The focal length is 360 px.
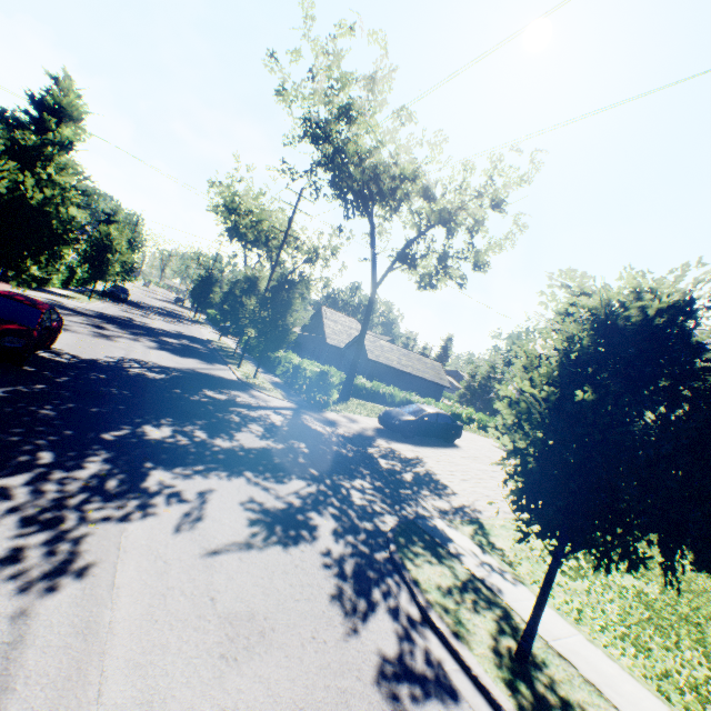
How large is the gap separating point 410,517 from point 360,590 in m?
3.66

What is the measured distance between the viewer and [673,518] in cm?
430

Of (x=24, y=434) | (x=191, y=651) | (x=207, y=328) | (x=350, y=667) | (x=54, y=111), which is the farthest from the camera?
(x=207, y=328)

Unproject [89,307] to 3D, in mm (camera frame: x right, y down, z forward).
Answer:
(-19553, -3551, 26125)

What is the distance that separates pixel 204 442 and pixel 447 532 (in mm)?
6675

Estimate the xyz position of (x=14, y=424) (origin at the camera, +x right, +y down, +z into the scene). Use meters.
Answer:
(-6.67, 1.36, 6.97)

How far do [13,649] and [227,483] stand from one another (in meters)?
4.40

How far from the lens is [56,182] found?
11.7m

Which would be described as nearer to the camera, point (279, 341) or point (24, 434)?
point (24, 434)

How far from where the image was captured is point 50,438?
6945mm

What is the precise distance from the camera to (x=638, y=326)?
5027mm

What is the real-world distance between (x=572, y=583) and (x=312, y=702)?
7.79m

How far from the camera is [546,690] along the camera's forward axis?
4.94 meters

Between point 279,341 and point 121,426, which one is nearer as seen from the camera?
point 121,426

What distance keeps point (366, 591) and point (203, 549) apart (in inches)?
105

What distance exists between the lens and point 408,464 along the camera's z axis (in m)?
14.0

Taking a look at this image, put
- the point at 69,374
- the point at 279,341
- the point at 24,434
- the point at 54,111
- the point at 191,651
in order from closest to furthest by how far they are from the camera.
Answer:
the point at 191,651
the point at 24,434
the point at 69,374
the point at 279,341
the point at 54,111

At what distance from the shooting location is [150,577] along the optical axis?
4.56 metres

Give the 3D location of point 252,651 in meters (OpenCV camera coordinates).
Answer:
(-1.18, 3.39, 4.07)

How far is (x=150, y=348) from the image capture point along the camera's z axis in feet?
63.1

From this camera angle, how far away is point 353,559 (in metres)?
6.54

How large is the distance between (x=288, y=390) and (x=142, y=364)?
8.01 meters

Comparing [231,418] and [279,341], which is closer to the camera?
[231,418]
